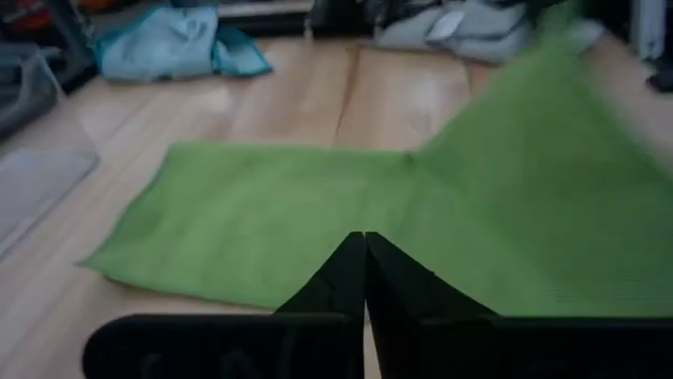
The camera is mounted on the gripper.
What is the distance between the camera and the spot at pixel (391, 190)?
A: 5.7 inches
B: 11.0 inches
B
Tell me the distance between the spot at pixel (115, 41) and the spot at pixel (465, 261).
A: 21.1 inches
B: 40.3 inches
A
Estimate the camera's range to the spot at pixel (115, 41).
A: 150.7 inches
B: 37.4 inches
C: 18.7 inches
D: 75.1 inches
C
